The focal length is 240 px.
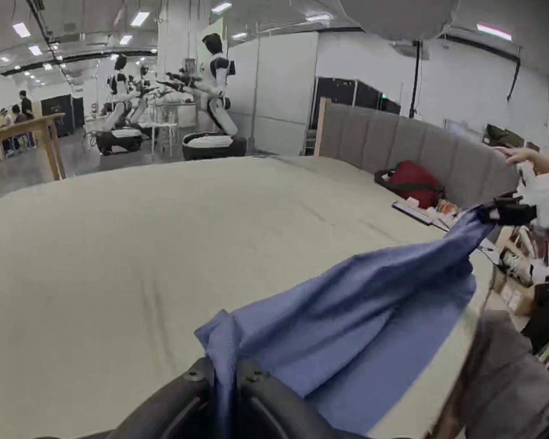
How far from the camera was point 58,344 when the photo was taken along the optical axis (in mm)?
181

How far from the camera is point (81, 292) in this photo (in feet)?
0.869

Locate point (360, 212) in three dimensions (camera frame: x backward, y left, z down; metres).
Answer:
(-0.728, -0.263, -0.025)

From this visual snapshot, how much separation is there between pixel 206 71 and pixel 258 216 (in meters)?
2.417

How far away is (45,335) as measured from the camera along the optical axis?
18.3cm

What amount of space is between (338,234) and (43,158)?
524.0cm

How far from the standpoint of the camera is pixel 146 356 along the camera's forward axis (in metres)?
0.209

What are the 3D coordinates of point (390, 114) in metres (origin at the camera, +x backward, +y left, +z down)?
(-1.108, -0.602, -0.535)

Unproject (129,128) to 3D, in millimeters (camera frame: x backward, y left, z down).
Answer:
(-3068, 2076, -1444)

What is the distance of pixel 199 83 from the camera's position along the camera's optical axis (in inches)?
82.47

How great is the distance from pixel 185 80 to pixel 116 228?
2157mm

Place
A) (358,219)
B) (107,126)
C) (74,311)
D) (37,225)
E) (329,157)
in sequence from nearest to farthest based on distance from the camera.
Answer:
(74,311), (37,225), (358,219), (329,157), (107,126)

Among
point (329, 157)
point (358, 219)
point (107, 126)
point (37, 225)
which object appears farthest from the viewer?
point (107, 126)

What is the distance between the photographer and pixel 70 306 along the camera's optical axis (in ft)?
0.777

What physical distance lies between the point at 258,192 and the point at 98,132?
343.8 centimetres

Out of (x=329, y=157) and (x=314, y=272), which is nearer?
(x=314, y=272)

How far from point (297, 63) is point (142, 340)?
10.951 feet

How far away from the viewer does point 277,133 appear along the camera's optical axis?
3.301m

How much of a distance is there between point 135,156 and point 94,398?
3509 millimetres

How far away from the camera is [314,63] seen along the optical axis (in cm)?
260.4

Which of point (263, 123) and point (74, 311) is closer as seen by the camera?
point (74, 311)

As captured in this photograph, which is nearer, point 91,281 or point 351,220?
point 91,281

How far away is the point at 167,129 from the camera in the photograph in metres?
2.961
